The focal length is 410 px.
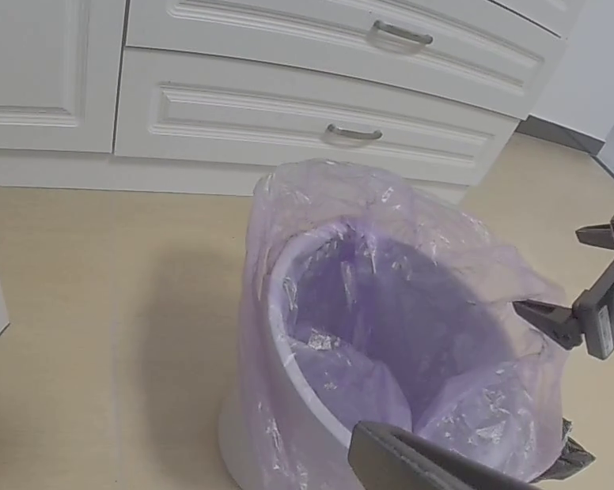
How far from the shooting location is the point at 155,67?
1.638 ft

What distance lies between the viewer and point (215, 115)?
596mm

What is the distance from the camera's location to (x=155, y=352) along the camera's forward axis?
47.6 cm

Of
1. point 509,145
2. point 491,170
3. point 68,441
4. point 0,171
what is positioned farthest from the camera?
point 509,145

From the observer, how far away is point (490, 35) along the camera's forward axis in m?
0.662

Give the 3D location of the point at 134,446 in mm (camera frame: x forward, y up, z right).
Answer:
(389, -222, -171)

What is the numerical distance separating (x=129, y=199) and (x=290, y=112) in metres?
0.304

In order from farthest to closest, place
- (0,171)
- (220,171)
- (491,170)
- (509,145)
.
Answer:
(509,145) → (491,170) → (220,171) → (0,171)

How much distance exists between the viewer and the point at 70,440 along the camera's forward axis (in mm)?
358

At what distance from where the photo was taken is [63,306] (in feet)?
1.505

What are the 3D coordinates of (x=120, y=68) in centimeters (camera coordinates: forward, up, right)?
(48.1, 24.3, -23.8)

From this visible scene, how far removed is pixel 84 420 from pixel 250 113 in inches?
19.27

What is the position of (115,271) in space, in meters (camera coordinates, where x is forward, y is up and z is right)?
(0.531, -0.039, -0.265)

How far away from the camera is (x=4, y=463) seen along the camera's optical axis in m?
0.307

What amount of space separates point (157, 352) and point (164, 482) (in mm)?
160

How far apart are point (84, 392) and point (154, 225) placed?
11.88 inches

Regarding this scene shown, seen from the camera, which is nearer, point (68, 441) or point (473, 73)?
point (68, 441)

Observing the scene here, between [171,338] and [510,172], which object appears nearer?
[171,338]

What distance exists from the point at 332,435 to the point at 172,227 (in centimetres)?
48.3

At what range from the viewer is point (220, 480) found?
40.5cm

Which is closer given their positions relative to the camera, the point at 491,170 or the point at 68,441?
the point at 68,441

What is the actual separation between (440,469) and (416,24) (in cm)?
65.7

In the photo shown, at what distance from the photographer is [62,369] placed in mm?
404
